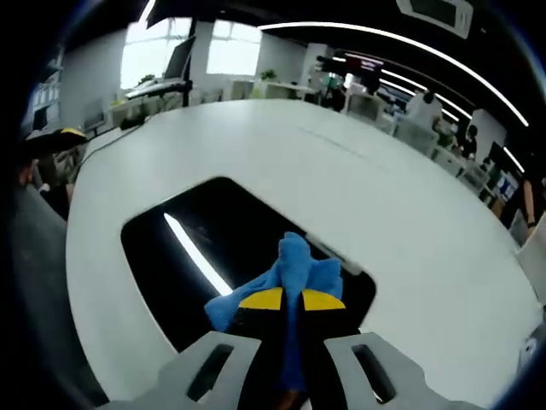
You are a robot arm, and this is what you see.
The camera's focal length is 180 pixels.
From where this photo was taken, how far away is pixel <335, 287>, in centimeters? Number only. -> 11.8
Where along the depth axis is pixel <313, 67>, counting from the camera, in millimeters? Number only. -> 3483
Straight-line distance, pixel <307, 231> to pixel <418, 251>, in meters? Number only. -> 0.160
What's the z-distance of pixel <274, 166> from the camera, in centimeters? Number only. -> 28.1
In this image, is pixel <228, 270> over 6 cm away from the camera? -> Yes
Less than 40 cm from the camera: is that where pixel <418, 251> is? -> Yes
